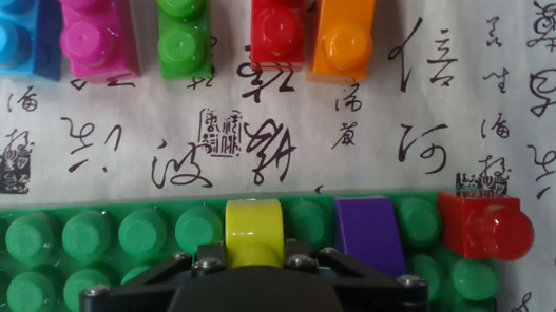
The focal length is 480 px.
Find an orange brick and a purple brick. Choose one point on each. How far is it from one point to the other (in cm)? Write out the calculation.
Orange brick: pixel (342, 52), depth ≈ 25.7 cm
Purple brick: pixel (366, 228), depth ≈ 26.0 cm
Difference across the image ≈ 9.7 cm
Depth difference = 26.0 - 25.7 = 0.3 cm
Distance = √(difference across the image² + depth difference²) = √(9.7² + 0.3²) = 9.7 cm
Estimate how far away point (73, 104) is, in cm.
30.4
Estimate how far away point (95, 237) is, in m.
0.264
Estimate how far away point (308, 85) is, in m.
0.312
